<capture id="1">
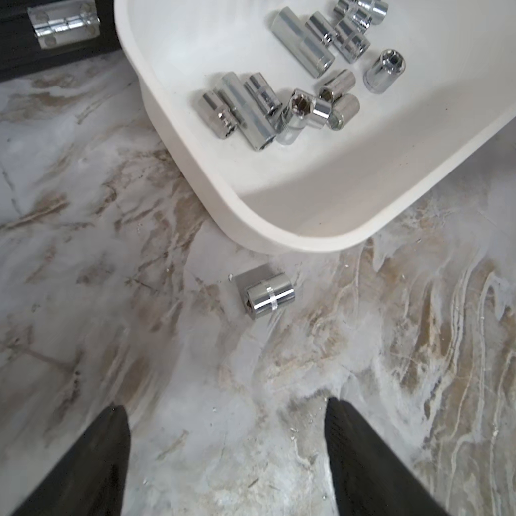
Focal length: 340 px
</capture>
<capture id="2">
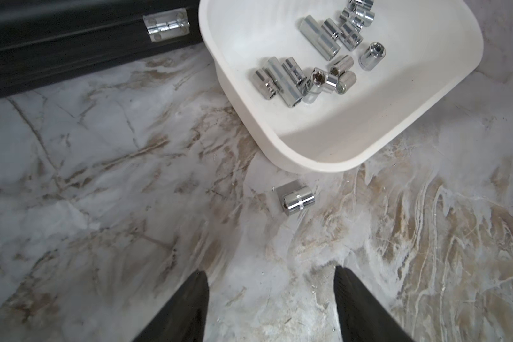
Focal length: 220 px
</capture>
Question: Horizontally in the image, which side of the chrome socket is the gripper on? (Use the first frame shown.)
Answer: left

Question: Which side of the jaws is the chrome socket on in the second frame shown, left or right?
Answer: right

